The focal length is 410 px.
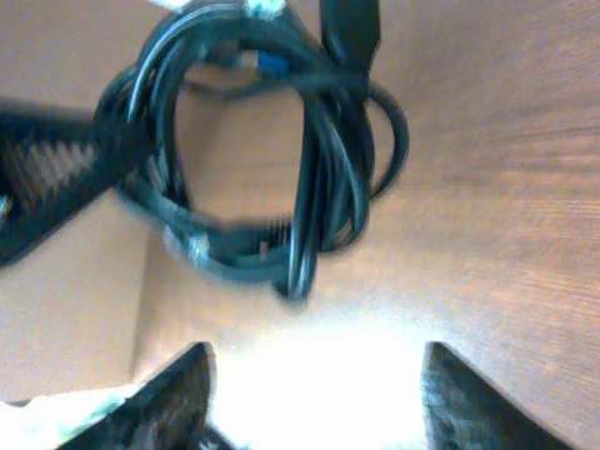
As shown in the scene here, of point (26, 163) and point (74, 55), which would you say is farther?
point (74, 55)

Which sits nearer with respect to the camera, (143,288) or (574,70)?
(574,70)

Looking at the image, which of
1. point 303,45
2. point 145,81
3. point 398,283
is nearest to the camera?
point 303,45

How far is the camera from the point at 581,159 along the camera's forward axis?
22.9 cm

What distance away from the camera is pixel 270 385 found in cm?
45.3

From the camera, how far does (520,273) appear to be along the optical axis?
0.818ft

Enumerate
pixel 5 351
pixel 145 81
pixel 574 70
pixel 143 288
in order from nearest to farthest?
pixel 145 81 < pixel 574 70 < pixel 5 351 < pixel 143 288

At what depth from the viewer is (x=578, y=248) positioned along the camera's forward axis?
225 millimetres

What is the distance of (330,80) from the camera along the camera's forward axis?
0.14m

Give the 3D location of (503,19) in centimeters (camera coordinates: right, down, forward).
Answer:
(14.5, -14.7, 28.0)

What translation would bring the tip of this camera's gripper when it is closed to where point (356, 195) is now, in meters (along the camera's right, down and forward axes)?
(0.018, -0.046, 0.059)

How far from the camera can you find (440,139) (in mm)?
311

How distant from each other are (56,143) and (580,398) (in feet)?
0.94

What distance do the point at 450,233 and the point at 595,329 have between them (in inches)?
4.26

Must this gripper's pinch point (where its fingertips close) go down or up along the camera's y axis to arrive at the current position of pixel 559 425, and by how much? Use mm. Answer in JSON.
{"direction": "down", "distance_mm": 79}

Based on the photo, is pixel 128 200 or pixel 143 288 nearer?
pixel 128 200

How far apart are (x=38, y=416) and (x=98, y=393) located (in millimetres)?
1867

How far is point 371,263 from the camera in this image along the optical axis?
353mm

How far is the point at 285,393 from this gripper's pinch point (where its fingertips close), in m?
0.36

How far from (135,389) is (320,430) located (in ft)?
1.91

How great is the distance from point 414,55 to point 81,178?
287 millimetres

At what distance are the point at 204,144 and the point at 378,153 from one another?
417 millimetres

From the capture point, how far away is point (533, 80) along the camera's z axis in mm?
258

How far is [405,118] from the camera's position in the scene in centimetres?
34.1

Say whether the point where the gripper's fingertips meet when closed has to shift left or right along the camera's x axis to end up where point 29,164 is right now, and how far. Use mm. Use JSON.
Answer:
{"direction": "left", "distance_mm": 106}

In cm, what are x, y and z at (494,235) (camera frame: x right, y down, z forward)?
(13.1, 0.7, 26.7)

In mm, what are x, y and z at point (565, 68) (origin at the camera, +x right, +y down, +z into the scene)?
(165, -97, 242)
